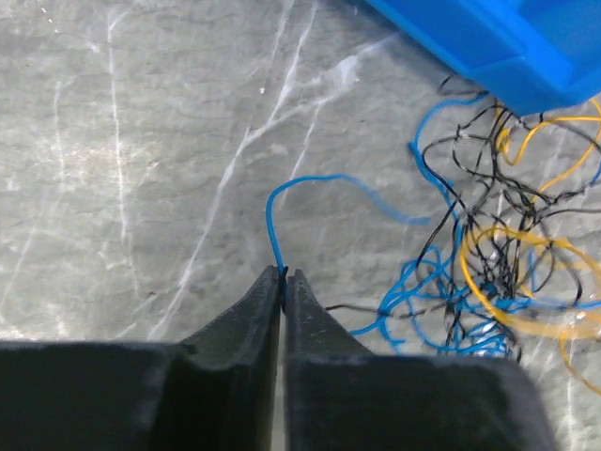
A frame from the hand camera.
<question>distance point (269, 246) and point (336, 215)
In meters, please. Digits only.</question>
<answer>0.039</answer>
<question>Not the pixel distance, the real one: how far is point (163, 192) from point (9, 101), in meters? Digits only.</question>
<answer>0.069</answer>
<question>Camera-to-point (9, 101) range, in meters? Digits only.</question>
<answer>0.164</answer>
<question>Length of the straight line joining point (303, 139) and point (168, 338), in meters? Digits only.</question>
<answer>0.117</answer>
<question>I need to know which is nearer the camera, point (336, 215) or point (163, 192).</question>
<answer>point (163, 192)</answer>
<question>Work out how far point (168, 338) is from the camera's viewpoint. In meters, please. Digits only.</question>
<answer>0.191</answer>
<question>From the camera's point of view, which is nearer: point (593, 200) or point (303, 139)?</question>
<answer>point (303, 139)</answer>
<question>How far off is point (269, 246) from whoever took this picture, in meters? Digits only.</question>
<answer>0.204</answer>
